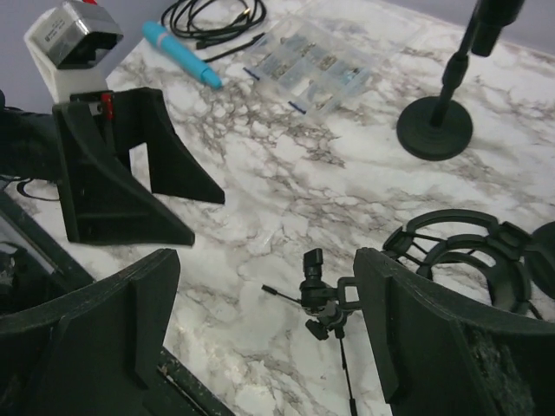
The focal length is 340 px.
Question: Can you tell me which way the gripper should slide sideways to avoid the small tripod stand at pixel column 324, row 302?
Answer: left

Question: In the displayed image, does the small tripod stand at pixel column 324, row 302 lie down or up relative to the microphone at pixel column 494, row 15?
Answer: down

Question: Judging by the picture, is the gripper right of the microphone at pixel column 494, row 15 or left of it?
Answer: left

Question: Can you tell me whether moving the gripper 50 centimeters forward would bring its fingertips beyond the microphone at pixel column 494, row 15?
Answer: yes

